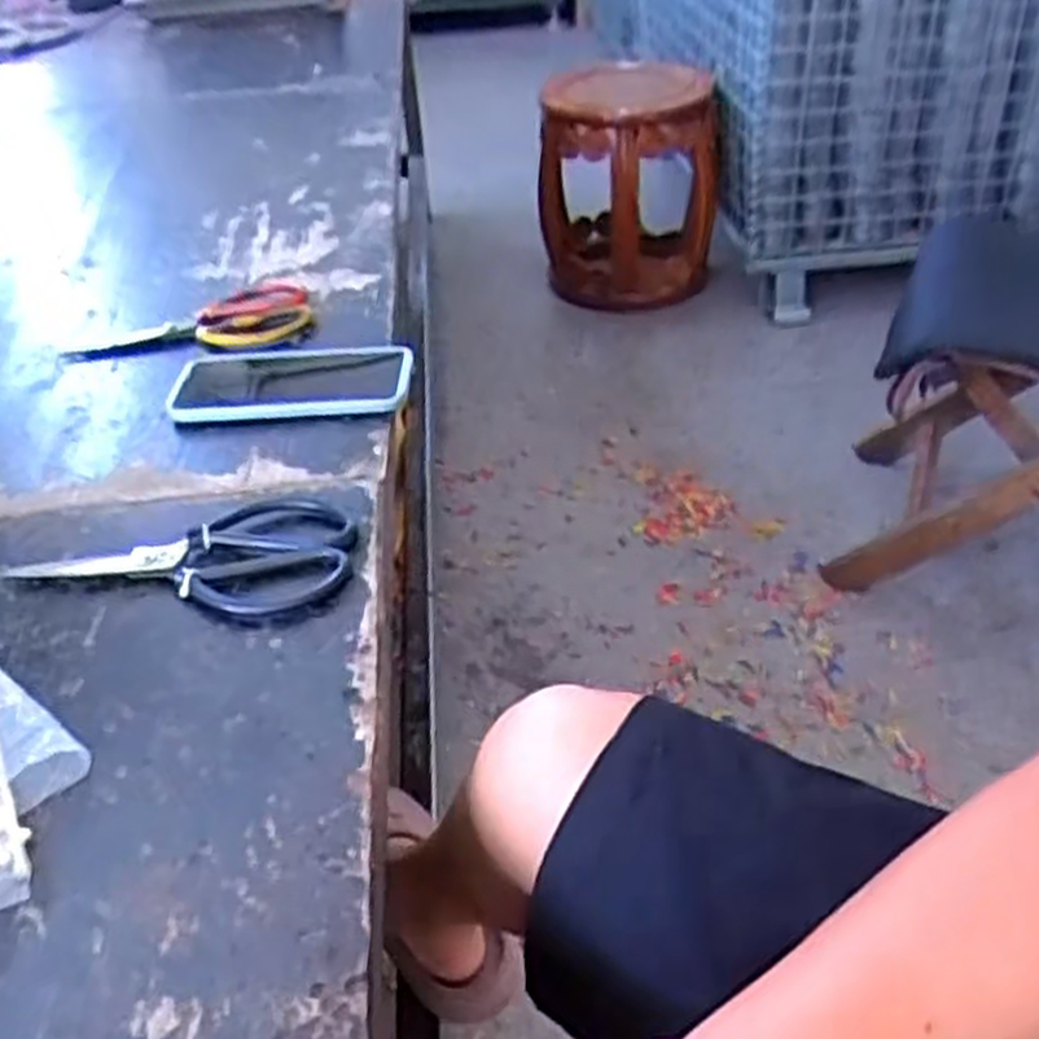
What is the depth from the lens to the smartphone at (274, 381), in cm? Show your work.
Edges: (169, 391), (410, 379)
Real size across the line of sight ≈ 17.6 cm
Size in the image = √((410 - 169)² + (391 - 379)²) = 241 px
Focal length ≈ 1040 px
Depth = focal length × real size / size in the image = 1040 × 17.6 / 241 = 76.0 cm
